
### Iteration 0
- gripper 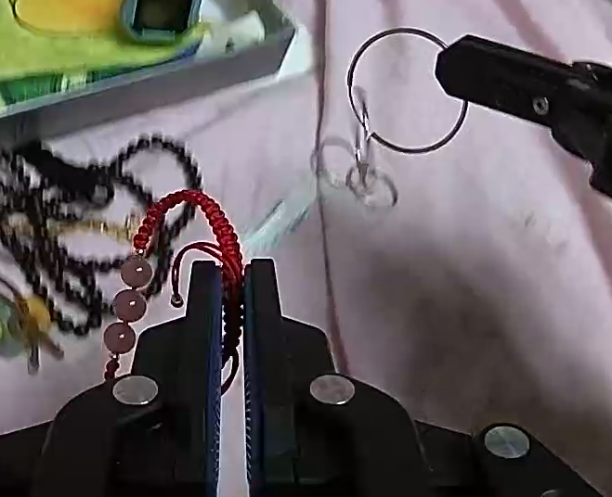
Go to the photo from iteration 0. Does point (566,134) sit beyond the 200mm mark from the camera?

No


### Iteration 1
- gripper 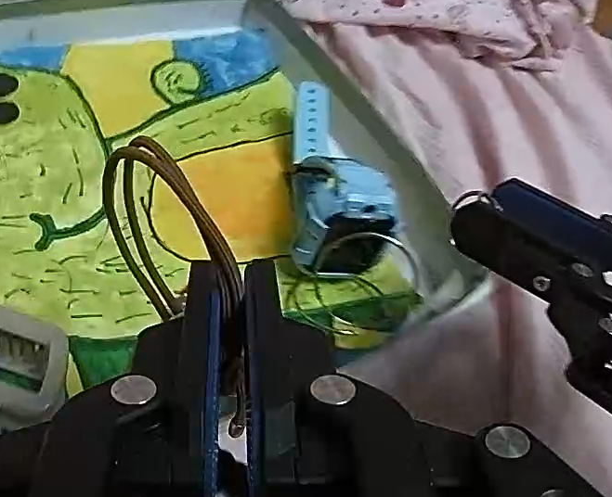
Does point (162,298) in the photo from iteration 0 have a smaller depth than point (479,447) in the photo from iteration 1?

No


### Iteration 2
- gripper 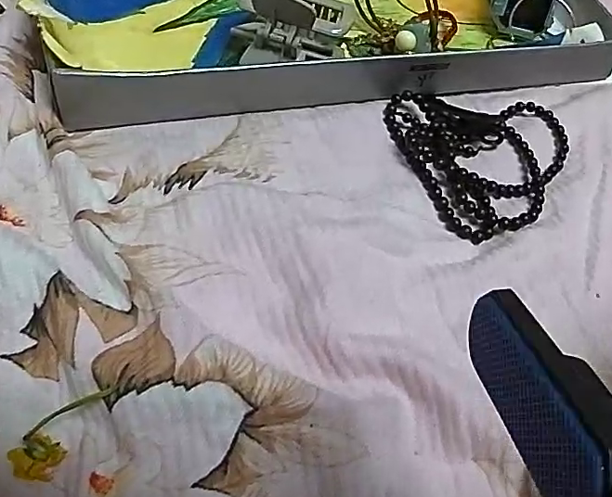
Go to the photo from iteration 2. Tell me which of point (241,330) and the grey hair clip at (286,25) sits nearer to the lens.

point (241,330)

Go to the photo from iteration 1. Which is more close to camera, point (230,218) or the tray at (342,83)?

point (230,218)

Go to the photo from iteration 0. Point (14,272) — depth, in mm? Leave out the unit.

201

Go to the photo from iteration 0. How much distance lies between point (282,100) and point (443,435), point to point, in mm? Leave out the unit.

247

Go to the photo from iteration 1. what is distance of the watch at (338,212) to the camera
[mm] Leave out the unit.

231

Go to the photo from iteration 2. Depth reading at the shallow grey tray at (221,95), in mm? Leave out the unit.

251

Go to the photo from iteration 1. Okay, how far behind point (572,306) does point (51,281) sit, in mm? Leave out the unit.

73

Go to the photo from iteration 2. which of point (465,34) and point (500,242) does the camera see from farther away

point (465,34)

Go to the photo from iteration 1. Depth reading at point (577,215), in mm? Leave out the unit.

202

